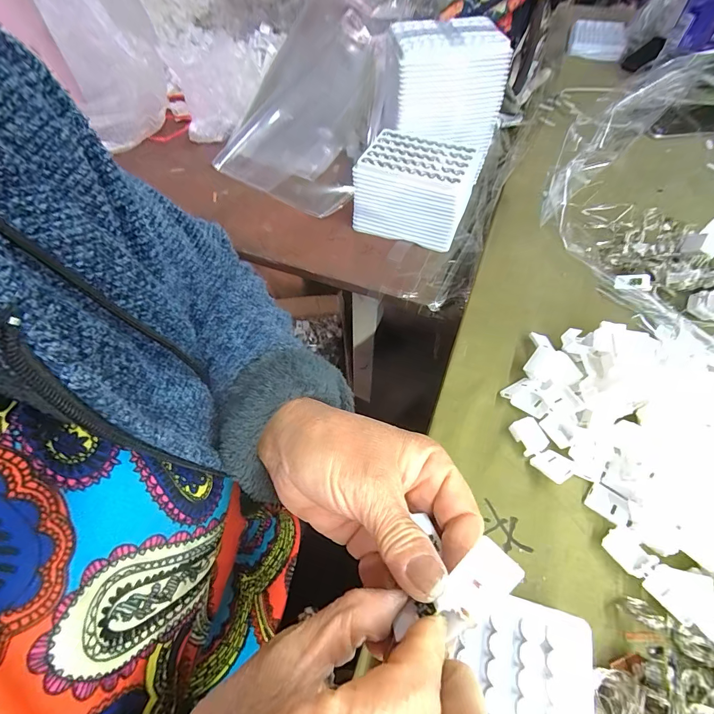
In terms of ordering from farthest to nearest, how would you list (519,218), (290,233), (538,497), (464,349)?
(290,233), (519,218), (464,349), (538,497)

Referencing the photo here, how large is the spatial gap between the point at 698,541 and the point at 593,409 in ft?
0.315

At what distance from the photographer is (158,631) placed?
0.696ft

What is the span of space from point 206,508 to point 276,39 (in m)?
0.895

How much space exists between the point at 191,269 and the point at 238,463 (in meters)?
0.141

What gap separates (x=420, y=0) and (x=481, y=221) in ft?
1.659

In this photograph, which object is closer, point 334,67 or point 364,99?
point 364,99

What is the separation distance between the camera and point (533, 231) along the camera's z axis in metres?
0.427

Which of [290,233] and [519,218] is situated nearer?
[519,218]

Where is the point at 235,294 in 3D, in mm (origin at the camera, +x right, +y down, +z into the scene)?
(-98, -50, 309)

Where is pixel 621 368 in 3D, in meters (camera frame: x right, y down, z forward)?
(0.195, 0.008, 0.282)

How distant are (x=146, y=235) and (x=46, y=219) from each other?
64 mm

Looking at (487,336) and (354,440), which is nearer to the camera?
(354,440)

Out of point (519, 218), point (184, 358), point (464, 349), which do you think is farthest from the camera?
point (519, 218)

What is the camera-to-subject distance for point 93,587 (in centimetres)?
18.1

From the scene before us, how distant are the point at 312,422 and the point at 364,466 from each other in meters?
0.038

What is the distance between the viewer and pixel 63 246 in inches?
6.62

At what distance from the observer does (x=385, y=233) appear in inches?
19.14

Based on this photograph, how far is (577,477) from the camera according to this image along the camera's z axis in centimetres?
27.8

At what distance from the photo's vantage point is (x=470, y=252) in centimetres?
45.9

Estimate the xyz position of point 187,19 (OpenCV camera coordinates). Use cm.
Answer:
(-37.3, -74.0, 84.0)

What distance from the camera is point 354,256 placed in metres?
0.480

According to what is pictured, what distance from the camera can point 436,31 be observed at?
1.424ft
